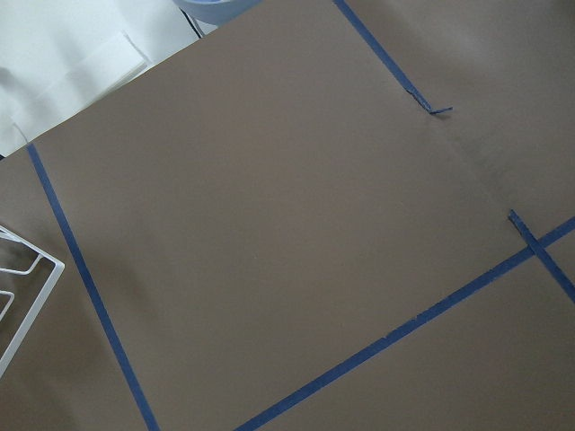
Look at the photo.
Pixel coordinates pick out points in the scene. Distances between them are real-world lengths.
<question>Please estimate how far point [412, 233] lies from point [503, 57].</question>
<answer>Roughly 0.216 meters</answer>
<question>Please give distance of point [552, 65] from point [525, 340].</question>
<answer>Roughly 0.283 meters</answer>
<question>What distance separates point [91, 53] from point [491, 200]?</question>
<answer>Roughly 0.572 meters</answer>
